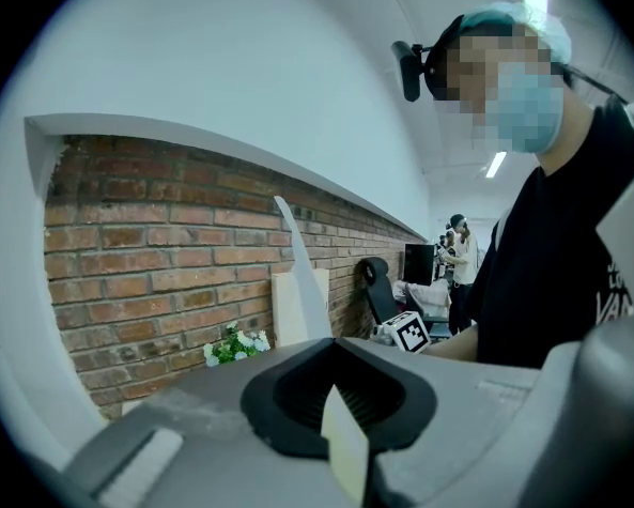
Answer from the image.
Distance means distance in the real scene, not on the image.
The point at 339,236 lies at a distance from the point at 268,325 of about 563 mm.
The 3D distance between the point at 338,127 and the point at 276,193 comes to 379 mm.
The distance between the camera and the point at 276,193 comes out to 565 mm.
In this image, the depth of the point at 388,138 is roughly 1025 mm.
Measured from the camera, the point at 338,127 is 567 mm away.
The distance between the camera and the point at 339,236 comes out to 872 mm.
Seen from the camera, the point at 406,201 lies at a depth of 1471 mm.
